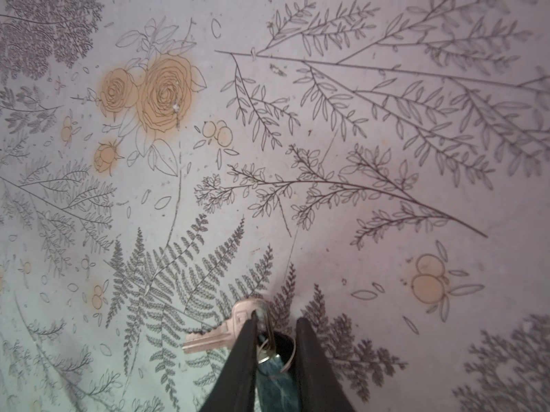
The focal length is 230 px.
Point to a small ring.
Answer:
[263, 347]

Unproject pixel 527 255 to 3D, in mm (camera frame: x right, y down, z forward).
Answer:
(82, 15, 74)

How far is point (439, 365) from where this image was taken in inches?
3.23

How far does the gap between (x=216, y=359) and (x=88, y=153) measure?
0.473 ft

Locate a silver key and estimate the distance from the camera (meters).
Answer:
(211, 339), 0.115 meters

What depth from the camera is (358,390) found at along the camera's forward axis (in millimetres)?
91

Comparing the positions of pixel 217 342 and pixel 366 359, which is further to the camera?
pixel 217 342

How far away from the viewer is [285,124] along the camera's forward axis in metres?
0.104

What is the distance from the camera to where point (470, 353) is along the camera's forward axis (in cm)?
7.9

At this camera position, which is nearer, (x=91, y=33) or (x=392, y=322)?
(x=392, y=322)

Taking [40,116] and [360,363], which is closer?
[360,363]

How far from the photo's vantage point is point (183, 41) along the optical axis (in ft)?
0.415

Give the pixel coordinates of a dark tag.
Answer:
[274, 378]

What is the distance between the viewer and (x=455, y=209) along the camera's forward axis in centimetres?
8.1

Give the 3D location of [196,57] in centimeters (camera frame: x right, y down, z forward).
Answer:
(-4.2, -7.5, 12.3)

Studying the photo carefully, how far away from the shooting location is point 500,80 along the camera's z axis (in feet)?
0.254

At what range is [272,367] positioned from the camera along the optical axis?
9.7 centimetres

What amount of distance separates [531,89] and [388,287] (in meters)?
0.078

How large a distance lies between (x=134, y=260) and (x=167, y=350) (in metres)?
0.050

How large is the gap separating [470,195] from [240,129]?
9.6cm
